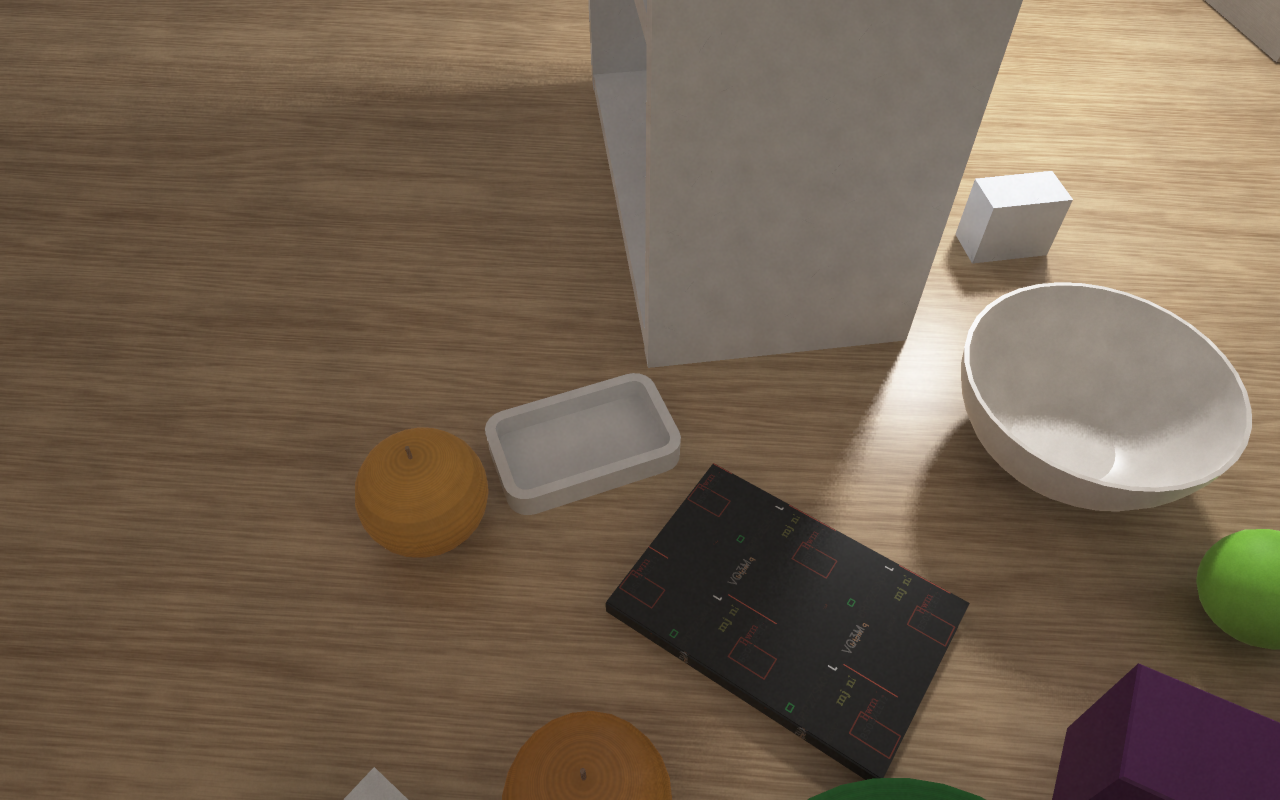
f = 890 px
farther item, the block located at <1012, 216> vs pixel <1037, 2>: pixel <1037, 2>
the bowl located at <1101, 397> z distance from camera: 638 millimeters
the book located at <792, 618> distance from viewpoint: 529 millimeters
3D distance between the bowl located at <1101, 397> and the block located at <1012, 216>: 163 millimeters
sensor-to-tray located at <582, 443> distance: 621 millimeters
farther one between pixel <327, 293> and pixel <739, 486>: pixel <327, 293>
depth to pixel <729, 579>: 545 millimeters
